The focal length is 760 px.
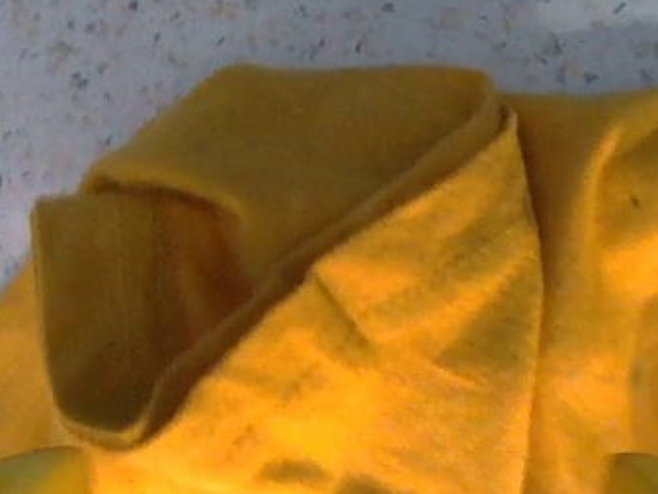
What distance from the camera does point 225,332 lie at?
0.116 meters

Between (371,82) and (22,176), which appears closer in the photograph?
(371,82)

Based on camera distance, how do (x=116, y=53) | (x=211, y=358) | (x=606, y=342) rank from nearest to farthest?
1. (x=211, y=358)
2. (x=606, y=342)
3. (x=116, y=53)

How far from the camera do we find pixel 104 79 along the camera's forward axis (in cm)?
16.1

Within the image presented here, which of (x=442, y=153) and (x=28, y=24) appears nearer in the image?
(x=442, y=153)

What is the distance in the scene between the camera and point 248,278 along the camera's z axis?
0.413 feet

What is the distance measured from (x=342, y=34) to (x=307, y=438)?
0.257ft

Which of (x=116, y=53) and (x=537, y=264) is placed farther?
(x=116, y=53)

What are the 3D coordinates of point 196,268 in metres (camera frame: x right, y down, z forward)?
(-0.023, 0.004, 0.133)

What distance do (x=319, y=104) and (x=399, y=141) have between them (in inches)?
0.68

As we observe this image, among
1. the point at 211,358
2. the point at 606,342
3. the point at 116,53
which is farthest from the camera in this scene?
the point at 116,53

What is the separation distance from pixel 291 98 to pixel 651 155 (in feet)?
0.208

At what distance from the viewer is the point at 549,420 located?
0.136 metres

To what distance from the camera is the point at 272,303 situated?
4.63 inches

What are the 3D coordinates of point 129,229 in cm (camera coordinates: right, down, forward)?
(-3.4, -0.3, 13.0)

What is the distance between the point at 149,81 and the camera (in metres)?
0.159

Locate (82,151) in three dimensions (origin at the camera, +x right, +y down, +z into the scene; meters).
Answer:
(-0.053, -0.021, 0.162)

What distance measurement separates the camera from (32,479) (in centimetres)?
8.2

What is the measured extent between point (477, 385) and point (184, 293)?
0.053 metres

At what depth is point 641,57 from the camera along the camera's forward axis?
141 millimetres

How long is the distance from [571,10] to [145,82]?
0.087 meters

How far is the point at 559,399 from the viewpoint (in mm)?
135
